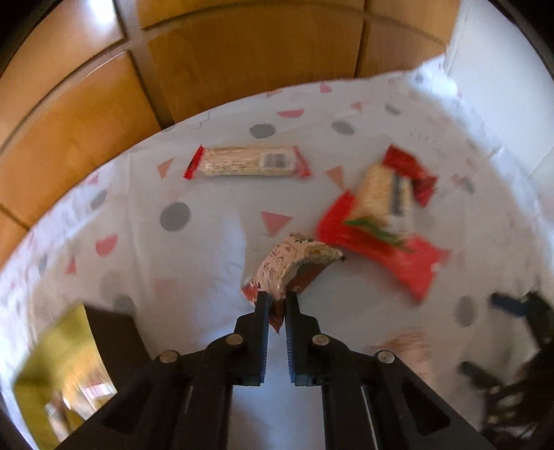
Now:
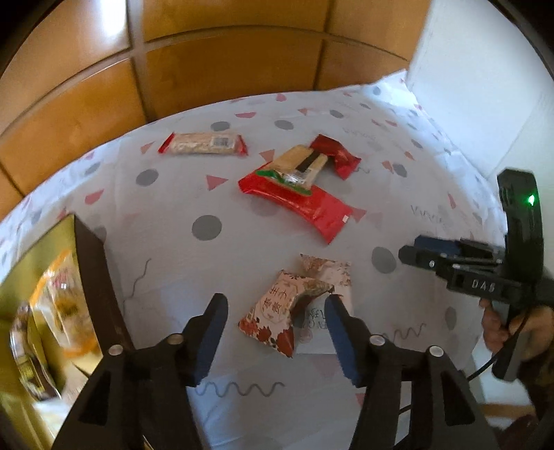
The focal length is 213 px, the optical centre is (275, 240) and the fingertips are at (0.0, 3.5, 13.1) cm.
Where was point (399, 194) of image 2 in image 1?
[473, 220]
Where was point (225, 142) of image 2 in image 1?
[281, 161]
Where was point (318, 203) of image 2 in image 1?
[408, 251]
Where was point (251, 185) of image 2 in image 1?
[333, 234]
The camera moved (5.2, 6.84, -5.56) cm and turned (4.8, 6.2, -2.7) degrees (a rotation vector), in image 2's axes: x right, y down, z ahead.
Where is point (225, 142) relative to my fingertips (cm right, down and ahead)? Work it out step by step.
In image 1: (281, 161)
Lens distortion: too large to triangulate
Depth by eye ~ 24.6 cm
Right of the camera ~ -6.3 cm
Down from the camera ~ -12.5 cm
From the fingertips = (right, down, depth) - fingertips = (-6.3, -12.5, 24.6) - (0.0, 3.5, 13.1) = (-6.3, -16.0, 11.5) cm
Is that point where the fingertips would close? no
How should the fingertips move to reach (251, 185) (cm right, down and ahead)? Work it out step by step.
In image 1: (333, 234)
Lens distortion: small
Corrected for the turn = (333, 234) rotated by (-4.8, -6.2, 2.7) degrees = (309, 254)
Disparity in y = 254 - 185 = 69 px
Pixels from centre = 254 - 240 = 14 px
Depth = (focal length * move down - pixels from centre * move ahead) / disparity = (213 * 6.84 - 14 * (-5.56)) / 69 = (1456.92 - (-77.84)) / 69 = 1534.76 / 69 = 22.2 cm
Right of the camera ~ -2.6 cm
Down from the camera ~ -6.0 cm
From the fingertips = (right, down, depth) - fingertips = (-2.6, -6.0, 22.2) - (0.0, 3.5, 13.1) = (-2.6, -9.5, 9.1) cm
Is that point where the fingertips would close? no
